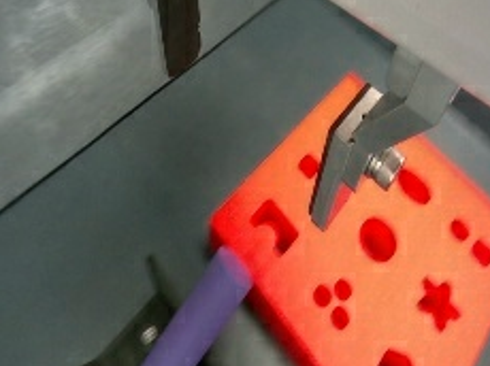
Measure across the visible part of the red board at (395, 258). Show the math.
Actual span ≈ 23.8 cm
Edges: (296, 361), (469, 182)
Span in pixels = √((469 − 296)² + (361 − 182)²) = 249 px
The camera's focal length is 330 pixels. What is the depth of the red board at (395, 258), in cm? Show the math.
Distance from the camera = focal length × actual span / span in pixels = 330 × 23.8 / 249 = 31.5 cm
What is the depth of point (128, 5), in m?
0.41
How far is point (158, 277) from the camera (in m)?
0.28
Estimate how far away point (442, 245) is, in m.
0.32
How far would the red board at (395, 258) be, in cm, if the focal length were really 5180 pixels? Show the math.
Distance from the camera = focal length × actual span / span in pixels = 5180 × 23.8 / 249 = 495.1 cm
